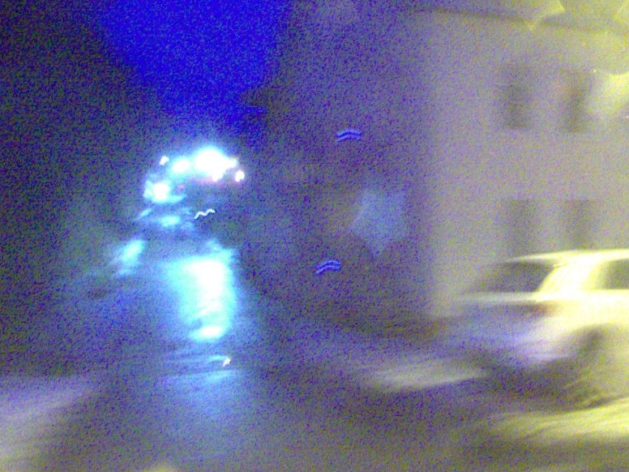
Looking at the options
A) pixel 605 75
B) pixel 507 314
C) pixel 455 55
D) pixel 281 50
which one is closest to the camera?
pixel 507 314

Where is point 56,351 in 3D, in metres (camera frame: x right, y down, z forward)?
(-5.71, 2.49, 18.92)

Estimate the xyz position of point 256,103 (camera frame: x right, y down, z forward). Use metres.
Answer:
(-1.96, -4.45, 28.41)

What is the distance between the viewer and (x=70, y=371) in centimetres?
1515

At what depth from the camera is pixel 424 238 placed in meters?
16.9

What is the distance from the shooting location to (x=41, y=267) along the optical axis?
25856 millimetres

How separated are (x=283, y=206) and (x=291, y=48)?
4930 millimetres

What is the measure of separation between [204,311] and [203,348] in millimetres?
6537

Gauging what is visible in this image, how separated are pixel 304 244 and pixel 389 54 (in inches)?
314

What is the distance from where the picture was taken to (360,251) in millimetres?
20284

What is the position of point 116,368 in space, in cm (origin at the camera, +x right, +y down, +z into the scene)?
(-356, 231, 1522)

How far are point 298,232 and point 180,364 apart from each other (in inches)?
295

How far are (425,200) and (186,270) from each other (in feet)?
67.3

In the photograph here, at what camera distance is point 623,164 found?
18.1 metres

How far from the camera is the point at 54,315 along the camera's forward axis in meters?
21.9

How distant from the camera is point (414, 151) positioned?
1727 centimetres

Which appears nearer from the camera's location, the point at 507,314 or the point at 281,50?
the point at 507,314

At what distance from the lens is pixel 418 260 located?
56.3 feet

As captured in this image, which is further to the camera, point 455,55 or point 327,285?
point 327,285

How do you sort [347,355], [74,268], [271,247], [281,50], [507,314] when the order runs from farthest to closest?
[74,268]
[271,247]
[281,50]
[347,355]
[507,314]

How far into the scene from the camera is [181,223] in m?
61.3

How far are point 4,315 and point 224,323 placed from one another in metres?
5.21

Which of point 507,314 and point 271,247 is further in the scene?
point 271,247
